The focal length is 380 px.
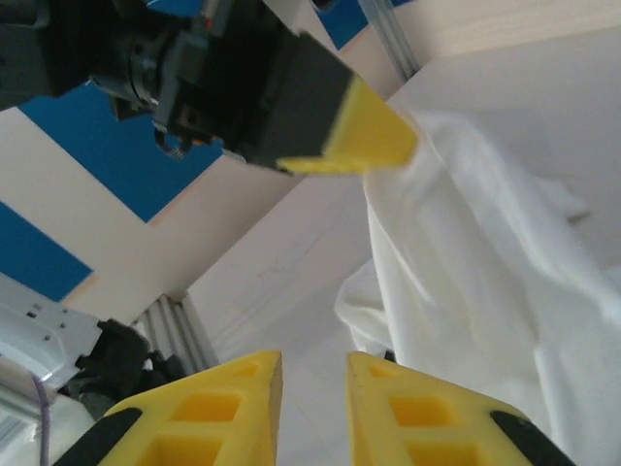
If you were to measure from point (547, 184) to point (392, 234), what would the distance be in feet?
1.047

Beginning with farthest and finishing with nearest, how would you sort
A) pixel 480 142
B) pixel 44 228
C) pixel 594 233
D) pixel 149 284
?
pixel 149 284, pixel 44 228, pixel 594 233, pixel 480 142

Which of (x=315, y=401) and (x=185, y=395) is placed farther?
(x=315, y=401)

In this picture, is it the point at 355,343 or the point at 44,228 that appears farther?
the point at 44,228

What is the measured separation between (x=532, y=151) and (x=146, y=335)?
2.157ft

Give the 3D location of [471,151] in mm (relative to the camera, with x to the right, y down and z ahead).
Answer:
(67, -33, 157)

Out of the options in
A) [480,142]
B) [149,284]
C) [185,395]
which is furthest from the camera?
[149,284]

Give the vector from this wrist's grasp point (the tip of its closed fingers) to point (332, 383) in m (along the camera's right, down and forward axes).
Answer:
(0.022, 0.116, 0.283)

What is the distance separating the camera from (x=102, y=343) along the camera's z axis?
1.327 feet

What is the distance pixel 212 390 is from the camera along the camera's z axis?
72 millimetres

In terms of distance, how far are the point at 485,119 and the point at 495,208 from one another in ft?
1.482

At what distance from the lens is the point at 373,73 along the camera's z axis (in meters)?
0.841

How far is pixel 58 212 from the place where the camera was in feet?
2.064

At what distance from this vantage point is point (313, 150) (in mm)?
161

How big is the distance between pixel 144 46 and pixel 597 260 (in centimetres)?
36.5

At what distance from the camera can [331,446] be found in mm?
332

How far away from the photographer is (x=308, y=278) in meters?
0.522

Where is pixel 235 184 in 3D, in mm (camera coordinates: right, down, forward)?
(-145, -95, 757)

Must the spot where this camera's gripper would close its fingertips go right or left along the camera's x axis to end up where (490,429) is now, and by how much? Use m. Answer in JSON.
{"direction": "right", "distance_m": 0.027}

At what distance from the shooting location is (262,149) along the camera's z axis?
0.171 meters

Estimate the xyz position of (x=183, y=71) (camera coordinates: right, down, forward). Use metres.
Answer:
(-0.051, -0.067, 0.156)

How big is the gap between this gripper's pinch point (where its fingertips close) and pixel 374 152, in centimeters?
9.9

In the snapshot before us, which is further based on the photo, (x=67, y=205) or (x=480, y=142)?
(x=67, y=205)

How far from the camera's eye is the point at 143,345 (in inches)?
17.39

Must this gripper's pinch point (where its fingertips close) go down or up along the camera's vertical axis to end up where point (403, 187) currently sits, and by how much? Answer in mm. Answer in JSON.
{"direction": "up", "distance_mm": 53}

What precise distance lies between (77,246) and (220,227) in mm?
253

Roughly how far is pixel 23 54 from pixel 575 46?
65.8 centimetres
